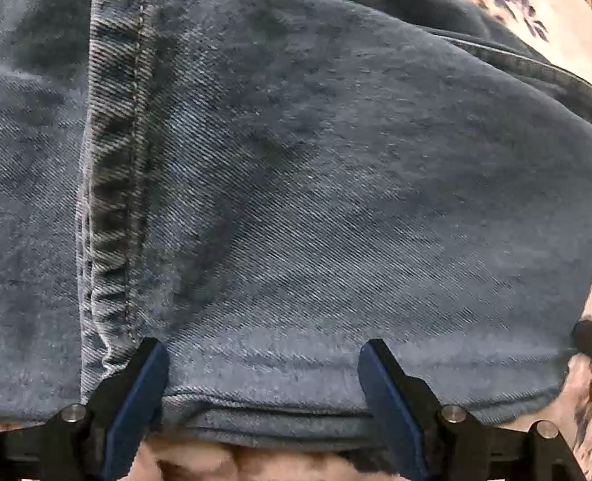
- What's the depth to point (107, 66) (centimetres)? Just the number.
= 7.7
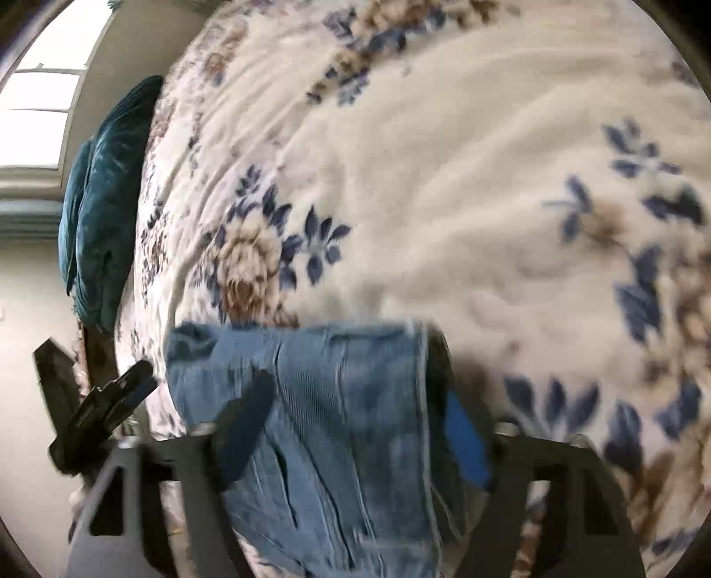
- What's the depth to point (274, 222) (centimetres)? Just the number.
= 25.2
